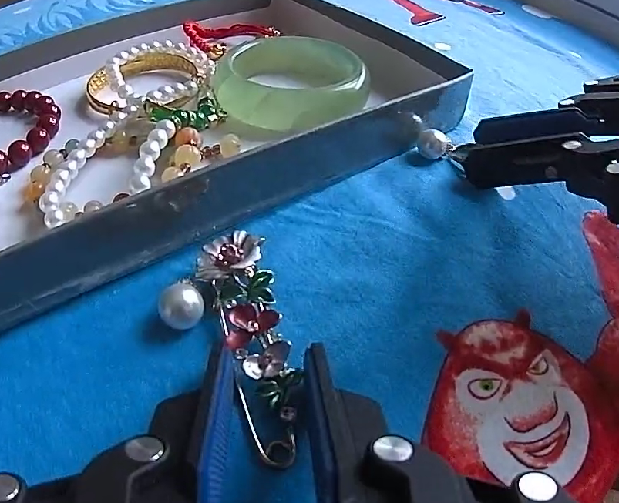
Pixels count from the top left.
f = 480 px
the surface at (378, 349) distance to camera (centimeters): 14.0
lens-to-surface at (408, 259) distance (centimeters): 16.7
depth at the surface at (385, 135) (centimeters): 19.4
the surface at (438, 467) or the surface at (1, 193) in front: surface at (438, 467)
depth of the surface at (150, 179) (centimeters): 17.2
